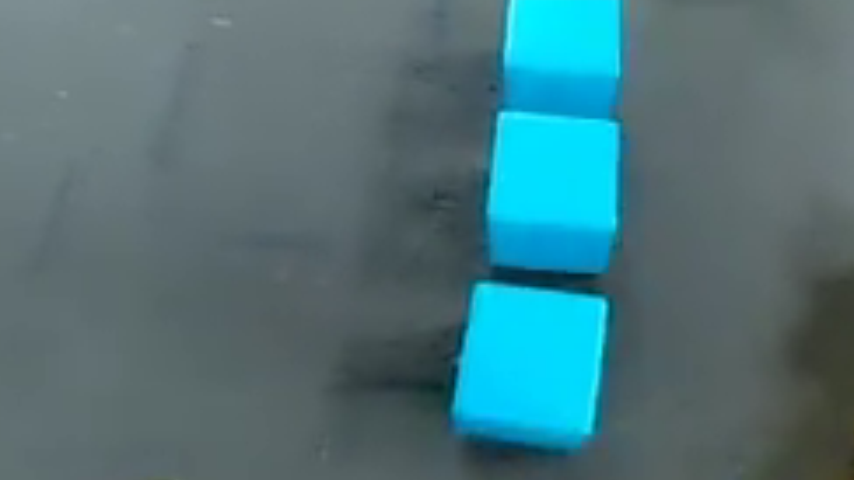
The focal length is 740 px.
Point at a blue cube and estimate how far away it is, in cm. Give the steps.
Pixel: (533, 355)
Opposite edges: (520, 447), (541, 287)
Span in pixels = sqrt((541 - 520)**2 + (447 - 287)**2) = 161 px
Actual span ~ 3.5 cm
Depth = focal length * actual span / span in pixels = 740 * 3.5 / 161 = 16.1 cm
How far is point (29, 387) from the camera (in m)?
0.193
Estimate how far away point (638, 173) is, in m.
0.206
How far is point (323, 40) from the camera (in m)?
0.236
